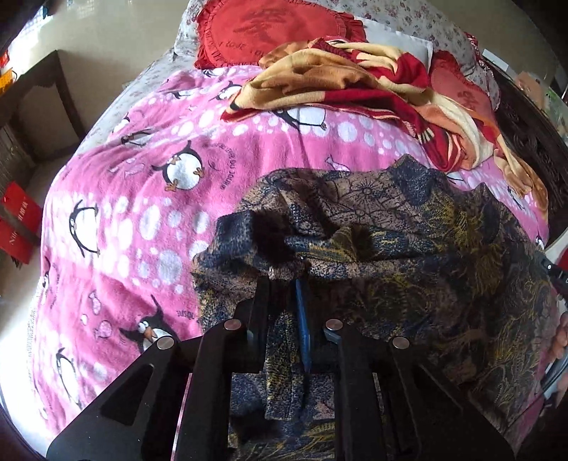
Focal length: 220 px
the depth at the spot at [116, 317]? 5 inches.
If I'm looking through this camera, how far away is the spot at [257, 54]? 14 inches.
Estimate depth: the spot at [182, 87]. 12 inches.
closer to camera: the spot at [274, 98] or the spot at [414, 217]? The spot at [414, 217].
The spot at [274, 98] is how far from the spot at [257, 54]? 14 inches.
